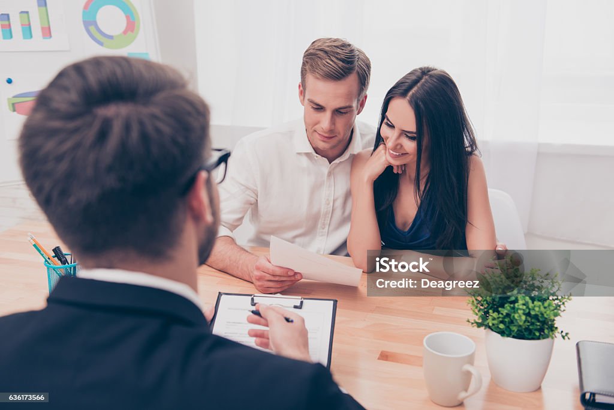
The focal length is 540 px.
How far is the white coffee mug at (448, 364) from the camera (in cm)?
91.8
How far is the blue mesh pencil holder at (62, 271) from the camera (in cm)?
126.4
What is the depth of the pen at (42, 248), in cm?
128.9
